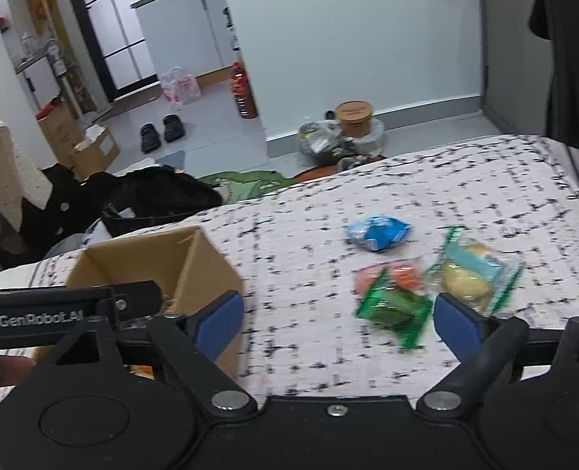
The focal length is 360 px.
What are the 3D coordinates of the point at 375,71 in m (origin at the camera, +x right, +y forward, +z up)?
(0.323, 1.268, 0.631)

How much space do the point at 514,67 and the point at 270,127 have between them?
38.78 inches

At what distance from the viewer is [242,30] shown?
3.813 feet

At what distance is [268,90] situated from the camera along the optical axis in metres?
1.327

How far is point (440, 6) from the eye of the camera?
106.8cm

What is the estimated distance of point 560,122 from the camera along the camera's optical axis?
1.184ft

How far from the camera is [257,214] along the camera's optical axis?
0.437 m

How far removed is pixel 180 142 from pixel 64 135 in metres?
0.714

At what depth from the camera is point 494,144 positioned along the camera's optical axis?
0.401 metres

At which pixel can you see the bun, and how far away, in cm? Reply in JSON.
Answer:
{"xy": [473, 275], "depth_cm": 26.5}

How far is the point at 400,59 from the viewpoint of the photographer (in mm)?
1230

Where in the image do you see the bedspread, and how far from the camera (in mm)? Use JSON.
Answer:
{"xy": [545, 200], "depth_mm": 307}

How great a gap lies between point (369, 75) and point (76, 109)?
260.1 cm

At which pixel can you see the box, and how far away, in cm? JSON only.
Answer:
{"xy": [153, 263], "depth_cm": 33.9}

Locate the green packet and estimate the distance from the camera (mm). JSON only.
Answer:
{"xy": [393, 309], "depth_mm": 263}

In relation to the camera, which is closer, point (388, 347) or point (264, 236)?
point (388, 347)

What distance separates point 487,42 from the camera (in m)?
1.119

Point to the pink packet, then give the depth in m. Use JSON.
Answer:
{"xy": [396, 274], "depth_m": 0.303}

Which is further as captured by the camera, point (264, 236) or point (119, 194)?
point (119, 194)

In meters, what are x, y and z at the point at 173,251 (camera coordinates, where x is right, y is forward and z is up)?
(-0.107, 0.322, -0.016)

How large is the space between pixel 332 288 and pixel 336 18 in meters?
1.150

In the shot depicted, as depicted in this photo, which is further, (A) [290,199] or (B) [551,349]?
(A) [290,199]
